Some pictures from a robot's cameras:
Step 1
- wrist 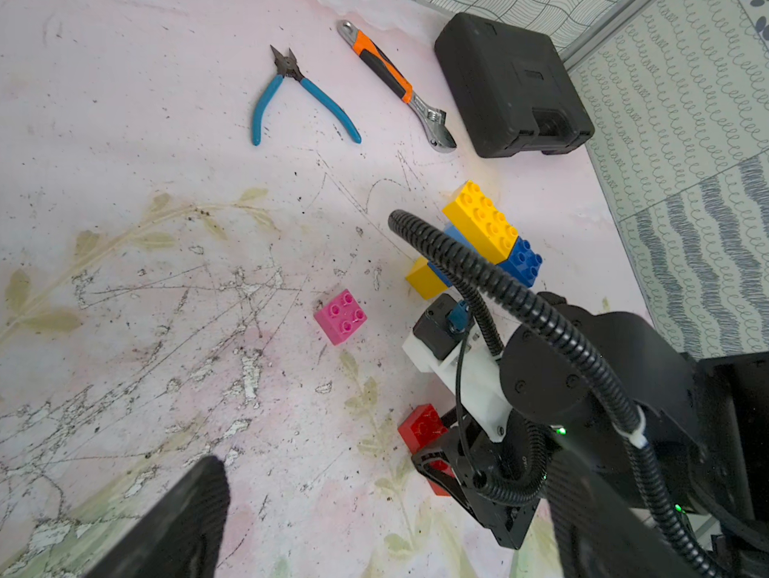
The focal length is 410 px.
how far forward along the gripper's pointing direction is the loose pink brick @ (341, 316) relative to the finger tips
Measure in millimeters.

221 mm

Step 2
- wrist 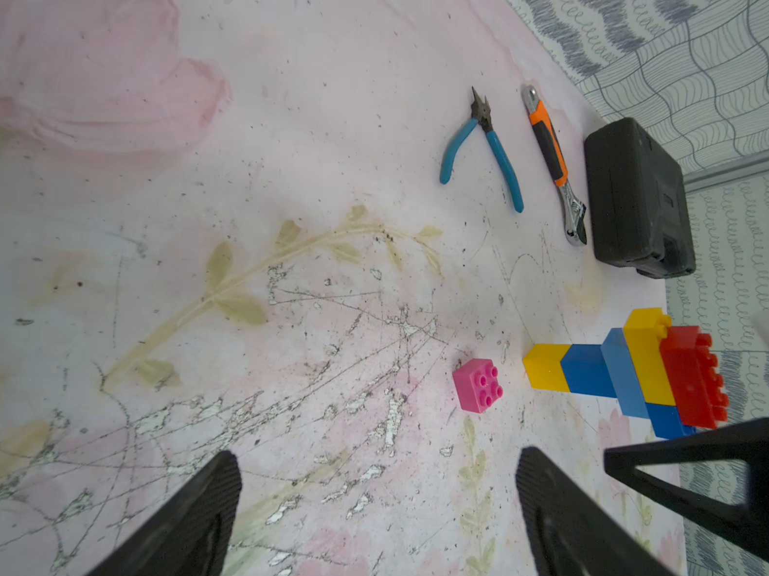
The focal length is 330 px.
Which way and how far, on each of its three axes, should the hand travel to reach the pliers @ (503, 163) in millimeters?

Right: 136 mm, then up: 37 mm, then forward: 309 mm

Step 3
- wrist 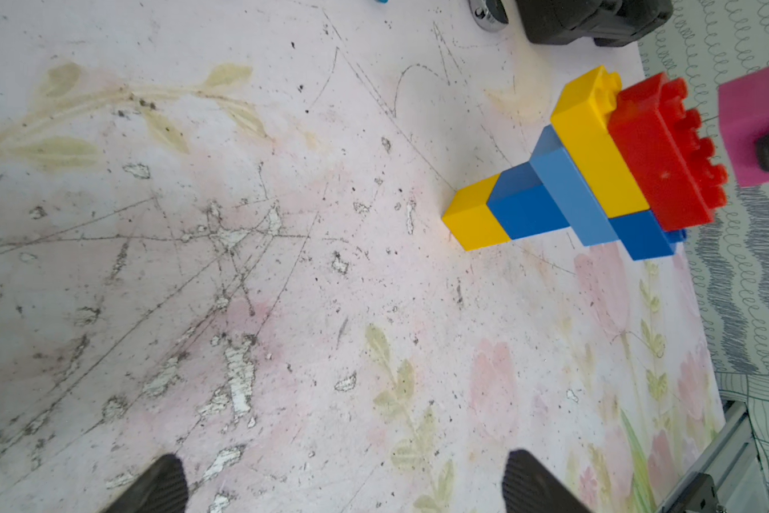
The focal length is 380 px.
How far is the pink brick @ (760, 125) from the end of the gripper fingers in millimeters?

193 mm

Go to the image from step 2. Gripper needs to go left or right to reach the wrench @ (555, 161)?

Right

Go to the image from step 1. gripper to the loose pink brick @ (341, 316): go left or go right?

Left

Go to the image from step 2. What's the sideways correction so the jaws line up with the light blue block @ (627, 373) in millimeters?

Right: 203 mm

